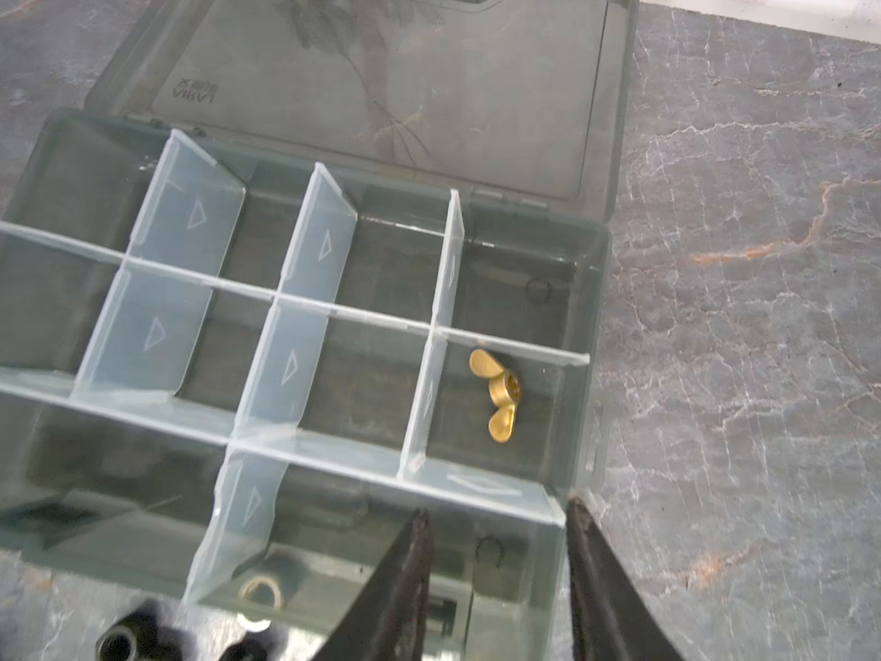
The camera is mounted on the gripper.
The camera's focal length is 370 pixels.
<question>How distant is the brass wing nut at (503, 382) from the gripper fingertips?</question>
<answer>About 4.3 inches.</answer>
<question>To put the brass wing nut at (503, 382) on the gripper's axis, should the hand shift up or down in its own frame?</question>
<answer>Down.</answer>
